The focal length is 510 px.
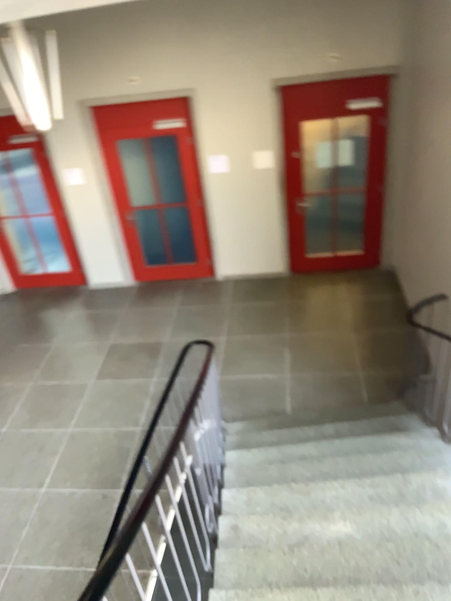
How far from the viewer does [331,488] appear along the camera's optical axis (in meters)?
3.15

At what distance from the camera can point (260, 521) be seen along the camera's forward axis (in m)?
2.82

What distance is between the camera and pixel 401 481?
3172mm

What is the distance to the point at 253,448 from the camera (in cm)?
388

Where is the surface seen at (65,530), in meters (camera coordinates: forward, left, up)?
(3.96, 1.26, -1.82)

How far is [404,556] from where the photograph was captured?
2.43 metres

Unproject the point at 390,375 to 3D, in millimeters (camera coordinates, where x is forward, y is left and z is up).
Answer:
(4934, -1594, -749)

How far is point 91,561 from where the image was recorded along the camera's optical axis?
147 inches

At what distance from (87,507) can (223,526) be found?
1795mm

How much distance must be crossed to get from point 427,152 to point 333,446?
2.90 metres

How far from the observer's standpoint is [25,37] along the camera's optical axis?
3539 millimetres

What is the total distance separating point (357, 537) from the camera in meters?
2.60

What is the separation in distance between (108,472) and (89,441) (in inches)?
18.7

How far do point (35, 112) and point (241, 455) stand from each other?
9.77 ft

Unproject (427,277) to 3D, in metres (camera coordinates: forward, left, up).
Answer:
(4.82, -1.91, 0.21)

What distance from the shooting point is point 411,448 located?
3643 millimetres
